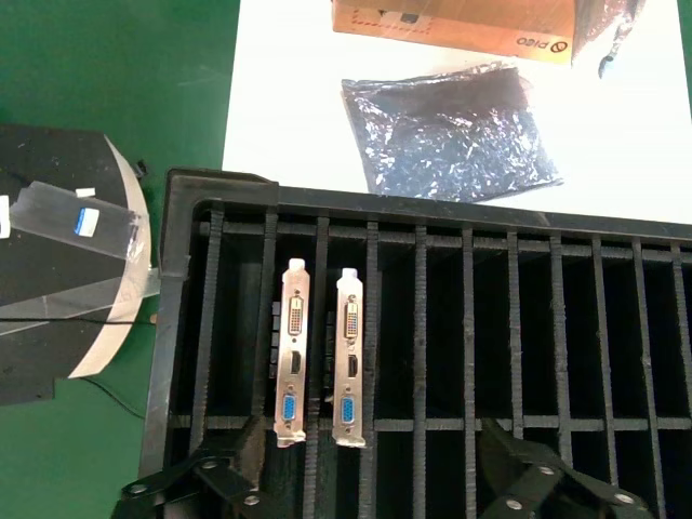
**Question:** The graphics card near x=348, y=358 or the spot at pixel x=560, y=156: which one is farther away from the camera? Reply in plain English.
**Answer:** The spot at pixel x=560, y=156, it's more distant.

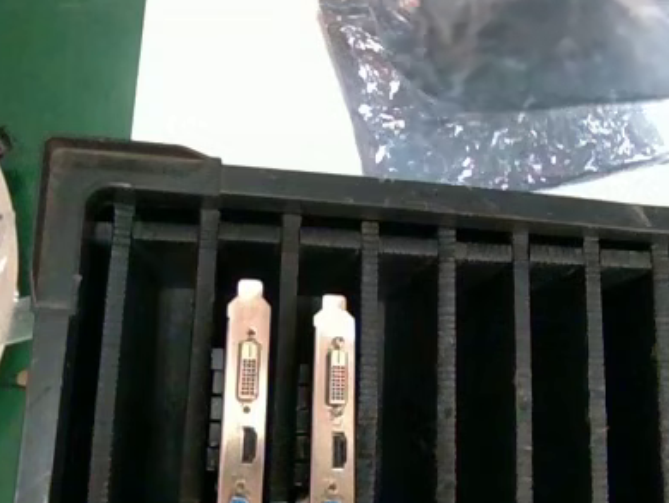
**Question:** The black container near x=465, y=205 or the white table near x=227, y=24: which one is farther away from the camera? Reply in plain English.
**Answer:** The white table, it's more distant.

